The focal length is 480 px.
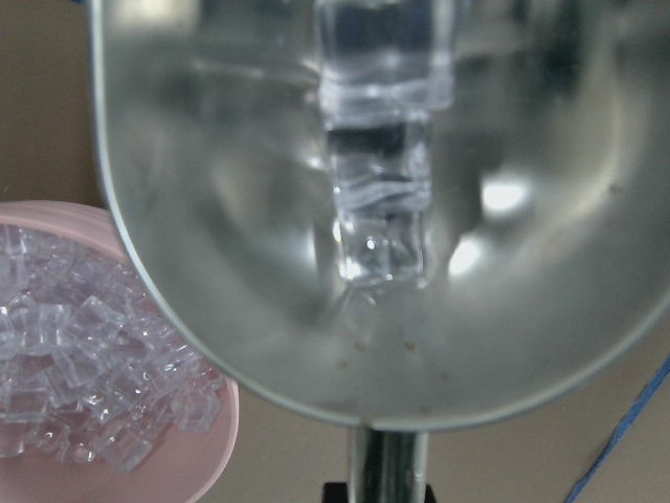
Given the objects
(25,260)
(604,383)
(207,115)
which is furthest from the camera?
(604,383)

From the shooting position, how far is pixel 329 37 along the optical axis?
142 millimetres

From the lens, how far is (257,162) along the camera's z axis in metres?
0.154

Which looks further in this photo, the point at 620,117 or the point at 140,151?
the point at 620,117

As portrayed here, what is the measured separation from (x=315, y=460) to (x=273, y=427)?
49 mm

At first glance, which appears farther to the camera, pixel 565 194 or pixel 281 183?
pixel 565 194

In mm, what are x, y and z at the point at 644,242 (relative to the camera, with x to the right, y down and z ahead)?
(107, -3, 168)

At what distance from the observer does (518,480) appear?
1.345 feet

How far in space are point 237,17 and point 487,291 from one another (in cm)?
11.5

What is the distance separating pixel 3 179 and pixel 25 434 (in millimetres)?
157

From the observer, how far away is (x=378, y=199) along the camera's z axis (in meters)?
0.129

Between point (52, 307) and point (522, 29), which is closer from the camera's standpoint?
point (522, 29)

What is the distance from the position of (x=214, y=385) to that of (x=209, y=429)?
28 millimetres

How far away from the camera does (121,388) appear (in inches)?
11.01

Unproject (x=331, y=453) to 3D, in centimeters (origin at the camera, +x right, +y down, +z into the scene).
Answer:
(-0.4, 16.4, 39.0)

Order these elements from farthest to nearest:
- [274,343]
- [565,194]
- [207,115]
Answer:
[565,194]
[207,115]
[274,343]

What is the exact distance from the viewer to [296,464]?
0.395 meters

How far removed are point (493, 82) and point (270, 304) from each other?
0.110 meters

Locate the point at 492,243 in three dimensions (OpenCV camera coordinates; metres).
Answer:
(0.053, -0.002, 0.163)

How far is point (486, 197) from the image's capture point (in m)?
0.169

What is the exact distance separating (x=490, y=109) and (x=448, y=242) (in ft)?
0.169

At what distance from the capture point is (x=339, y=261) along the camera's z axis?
133 mm

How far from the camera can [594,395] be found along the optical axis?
0.373 metres
